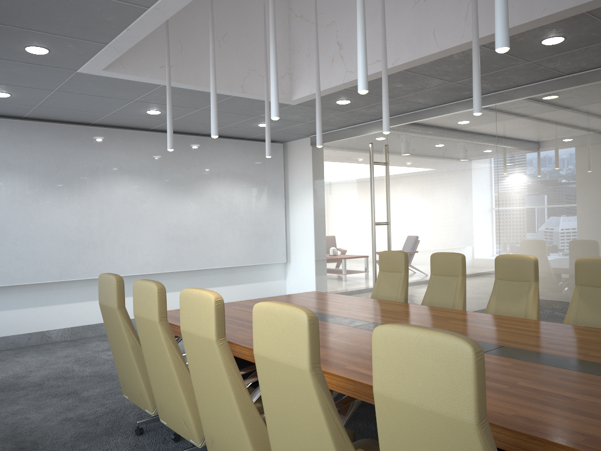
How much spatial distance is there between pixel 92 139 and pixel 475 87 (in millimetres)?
6418

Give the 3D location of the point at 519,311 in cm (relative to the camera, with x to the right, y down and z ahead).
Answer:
(212, 83, 504)

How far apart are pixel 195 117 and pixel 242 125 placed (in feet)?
3.35

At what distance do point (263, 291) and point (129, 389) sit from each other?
6.38 meters

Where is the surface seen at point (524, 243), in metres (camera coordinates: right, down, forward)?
(2.98, 0.25, 6.92)

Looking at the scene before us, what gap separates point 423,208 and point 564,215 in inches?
86.2

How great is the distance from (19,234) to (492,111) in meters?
7.11

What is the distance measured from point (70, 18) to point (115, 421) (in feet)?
11.6

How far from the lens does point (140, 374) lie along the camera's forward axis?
4124 mm

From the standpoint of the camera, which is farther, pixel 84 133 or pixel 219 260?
pixel 219 260

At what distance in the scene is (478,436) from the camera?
1596mm

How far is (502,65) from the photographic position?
5.91 metres

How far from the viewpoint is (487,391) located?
263 cm

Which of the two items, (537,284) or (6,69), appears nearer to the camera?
(537,284)

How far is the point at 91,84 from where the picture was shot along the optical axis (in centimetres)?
623

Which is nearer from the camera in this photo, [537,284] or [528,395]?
[528,395]

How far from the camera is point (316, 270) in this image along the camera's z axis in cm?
1031

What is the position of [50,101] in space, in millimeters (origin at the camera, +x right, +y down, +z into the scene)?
(-3345, -1663, 6972)

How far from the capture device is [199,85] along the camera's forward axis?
6.37m

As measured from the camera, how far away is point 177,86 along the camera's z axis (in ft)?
20.9

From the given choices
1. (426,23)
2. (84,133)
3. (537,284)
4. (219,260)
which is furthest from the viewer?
(219,260)

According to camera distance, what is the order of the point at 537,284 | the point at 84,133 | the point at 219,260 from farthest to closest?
the point at 219,260
the point at 84,133
the point at 537,284

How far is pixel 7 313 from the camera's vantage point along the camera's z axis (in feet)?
25.8
